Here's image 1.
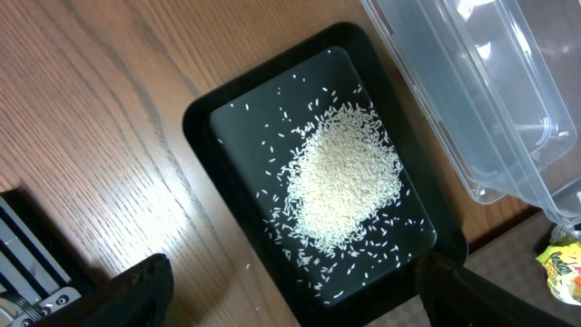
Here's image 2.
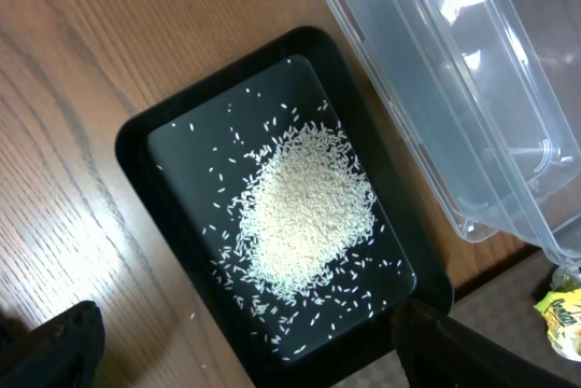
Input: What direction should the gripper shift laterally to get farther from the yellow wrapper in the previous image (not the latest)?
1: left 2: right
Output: 1
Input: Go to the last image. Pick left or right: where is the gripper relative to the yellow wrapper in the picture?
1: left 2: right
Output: 1
